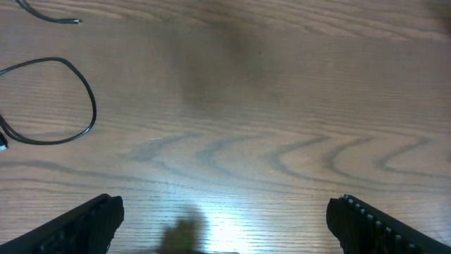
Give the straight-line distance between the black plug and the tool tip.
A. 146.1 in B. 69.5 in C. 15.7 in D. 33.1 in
C
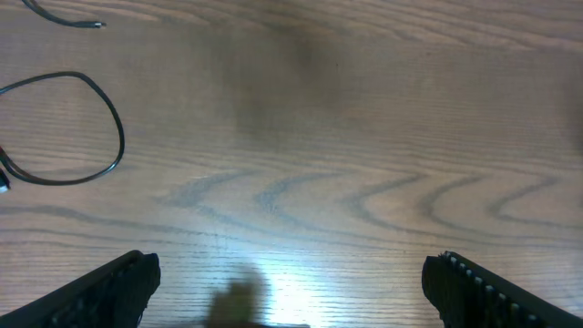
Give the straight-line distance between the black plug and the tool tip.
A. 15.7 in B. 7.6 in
A
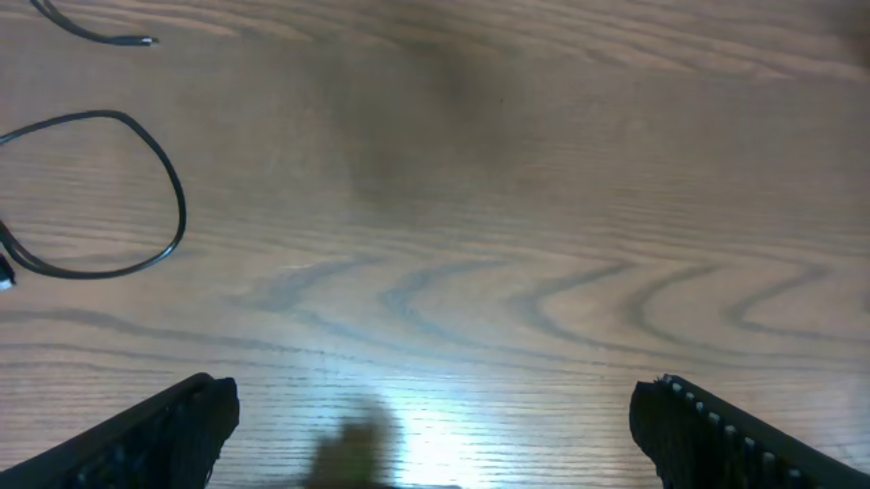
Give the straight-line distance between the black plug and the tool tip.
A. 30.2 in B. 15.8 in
B
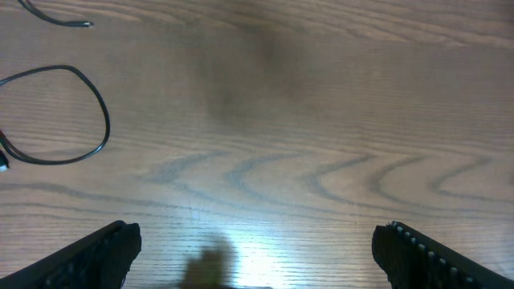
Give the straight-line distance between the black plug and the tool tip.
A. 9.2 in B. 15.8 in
B
